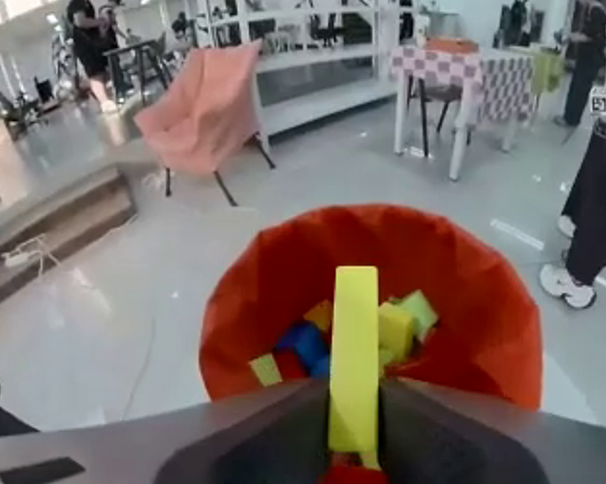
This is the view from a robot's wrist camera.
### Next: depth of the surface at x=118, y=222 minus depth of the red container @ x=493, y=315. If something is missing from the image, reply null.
It's 162.6 cm deeper.

